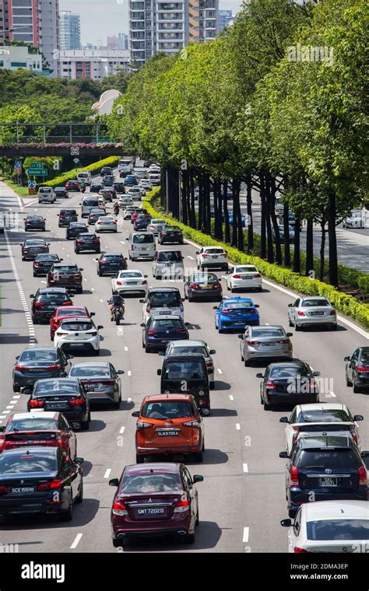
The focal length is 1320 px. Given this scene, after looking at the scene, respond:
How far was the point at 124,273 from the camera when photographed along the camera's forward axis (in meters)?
64.2

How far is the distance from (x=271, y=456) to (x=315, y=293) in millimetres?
32113

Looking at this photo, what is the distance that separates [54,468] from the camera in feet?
79.5

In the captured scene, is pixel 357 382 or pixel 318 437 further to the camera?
pixel 357 382

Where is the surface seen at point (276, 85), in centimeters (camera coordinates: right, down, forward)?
(479, -1094, 6881)

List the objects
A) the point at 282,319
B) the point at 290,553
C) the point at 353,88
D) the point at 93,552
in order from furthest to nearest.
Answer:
the point at 282,319, the point at 353,88, the point at 93,552, the point at 290,553

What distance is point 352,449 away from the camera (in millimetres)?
24078

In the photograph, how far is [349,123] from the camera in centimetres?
4531

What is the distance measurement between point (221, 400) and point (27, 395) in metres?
6.14

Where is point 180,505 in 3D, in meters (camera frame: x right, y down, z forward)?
(-0.06, 3.46, 21.83)

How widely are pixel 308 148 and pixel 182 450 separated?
21876 mm

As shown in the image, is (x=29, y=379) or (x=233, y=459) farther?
(x=29, y=379)

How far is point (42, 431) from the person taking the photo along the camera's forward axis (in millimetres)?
27375

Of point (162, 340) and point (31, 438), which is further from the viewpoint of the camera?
point (162, 340)

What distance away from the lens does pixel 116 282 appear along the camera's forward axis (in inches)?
2515

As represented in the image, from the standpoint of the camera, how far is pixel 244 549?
838 inches

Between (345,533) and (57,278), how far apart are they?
4924 cm

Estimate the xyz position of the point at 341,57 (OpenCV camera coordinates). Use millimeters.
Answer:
(5275, -8024, 44531)

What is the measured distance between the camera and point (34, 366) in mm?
39781

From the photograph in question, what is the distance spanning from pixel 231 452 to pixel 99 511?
6069mm

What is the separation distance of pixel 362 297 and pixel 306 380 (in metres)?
25.5

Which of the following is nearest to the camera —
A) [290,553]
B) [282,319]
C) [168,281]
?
[290,553]

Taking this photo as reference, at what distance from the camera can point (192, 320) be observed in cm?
5631
